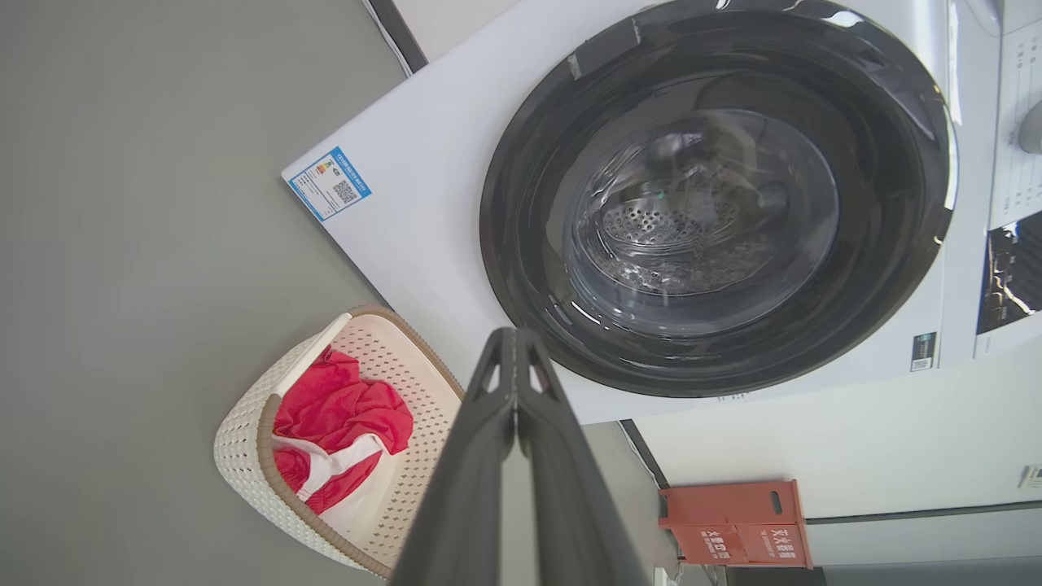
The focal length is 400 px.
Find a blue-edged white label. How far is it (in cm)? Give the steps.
Position in the image: (330, 188)
Edges: (313, 164), (344, 207)
Span in pixels = √((344 − 313)² + (207 − 164)²) = 53 px
True span ≈ 6.6 cm
Distance = focal length × true span ÷ span in pixels = 400 × 6.6 ÷ 53 = 49.8 cm
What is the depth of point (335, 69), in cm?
71.9
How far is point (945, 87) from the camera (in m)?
0.309
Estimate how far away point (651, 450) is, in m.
1.496
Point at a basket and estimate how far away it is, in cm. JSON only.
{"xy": [370, 334], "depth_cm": 49.5}
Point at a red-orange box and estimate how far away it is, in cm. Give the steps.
Position in the image: (736, 523)
Edges: (672, 531), (804, 523)
Span in pixels = √((804 − 672)² + (531 − 523)²) = 132 px
True span ≈ 44.7 cm
Distance = focal length × true span ÷ span in pixels = 400 × 44.7 ÷ 132 = 135.5 cm
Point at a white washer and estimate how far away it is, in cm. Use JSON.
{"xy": [388, 181], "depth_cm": 49.9}
